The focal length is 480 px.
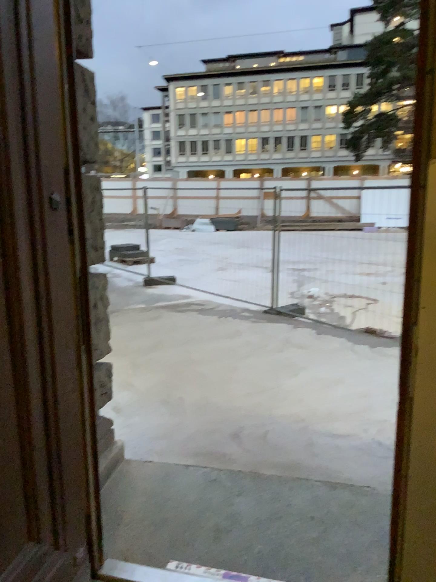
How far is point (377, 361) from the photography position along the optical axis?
4625 millimetres

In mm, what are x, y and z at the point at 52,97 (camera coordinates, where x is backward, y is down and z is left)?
(-1472, -570, 503)

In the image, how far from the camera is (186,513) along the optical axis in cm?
226

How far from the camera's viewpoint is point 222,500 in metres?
2.37

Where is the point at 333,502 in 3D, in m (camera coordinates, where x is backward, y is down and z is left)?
(-2.34, 1.06, -0.57)

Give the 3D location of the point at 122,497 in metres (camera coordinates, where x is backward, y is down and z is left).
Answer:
(-2.39, 1.06, 0.47)

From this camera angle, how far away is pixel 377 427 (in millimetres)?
3180

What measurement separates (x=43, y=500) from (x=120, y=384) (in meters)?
2.65

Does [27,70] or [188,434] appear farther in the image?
[188,434]

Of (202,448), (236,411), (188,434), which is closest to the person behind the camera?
(202,448)

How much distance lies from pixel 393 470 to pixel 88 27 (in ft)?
7.01

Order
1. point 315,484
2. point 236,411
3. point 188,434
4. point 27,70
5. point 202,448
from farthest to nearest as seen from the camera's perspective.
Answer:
point 236,411 > point 188,434 > point 202,448 > point 315,484 > point 27,70

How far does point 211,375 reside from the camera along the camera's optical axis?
4340 millimetres

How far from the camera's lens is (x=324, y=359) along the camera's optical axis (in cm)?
475

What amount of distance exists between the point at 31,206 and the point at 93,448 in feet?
3.15

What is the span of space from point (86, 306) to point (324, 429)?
6.67 ft

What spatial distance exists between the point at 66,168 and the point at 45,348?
0.58 metres

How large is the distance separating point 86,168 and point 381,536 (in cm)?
208

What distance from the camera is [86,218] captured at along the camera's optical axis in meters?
2.19

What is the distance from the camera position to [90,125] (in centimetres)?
229

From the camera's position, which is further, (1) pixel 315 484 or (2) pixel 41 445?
(1) pixel 315 484

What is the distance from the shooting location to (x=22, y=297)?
134 cm

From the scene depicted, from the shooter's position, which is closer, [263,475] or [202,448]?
[263,475]
